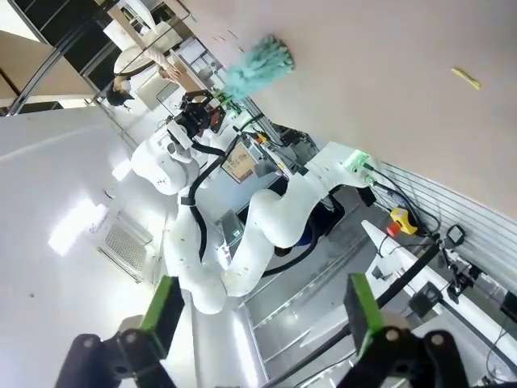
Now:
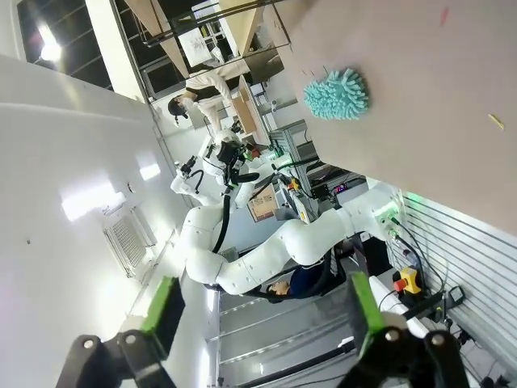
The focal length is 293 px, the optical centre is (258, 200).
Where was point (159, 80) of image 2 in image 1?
[100, 77]
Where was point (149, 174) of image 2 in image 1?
[122, 172]
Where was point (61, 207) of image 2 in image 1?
[49, 245]
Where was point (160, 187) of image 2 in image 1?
[138, 180]
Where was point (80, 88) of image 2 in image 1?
[26, 122]
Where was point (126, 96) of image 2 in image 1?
[75, 107]
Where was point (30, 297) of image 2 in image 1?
[54, 345]
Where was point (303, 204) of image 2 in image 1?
[277, 155]
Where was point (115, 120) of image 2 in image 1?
[71, 136]
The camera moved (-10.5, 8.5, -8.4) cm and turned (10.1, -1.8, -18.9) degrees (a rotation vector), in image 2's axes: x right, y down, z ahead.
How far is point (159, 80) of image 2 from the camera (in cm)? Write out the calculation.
In image 1: (100, 77)
Lens distortion: too large to triangulate
Estimated depth: about 541.7 cm
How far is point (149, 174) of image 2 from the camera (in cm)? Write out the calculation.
In image 1: (122, 172)
Lens distortion: too large to triangulate
Estimated depth: about 429.7 cm
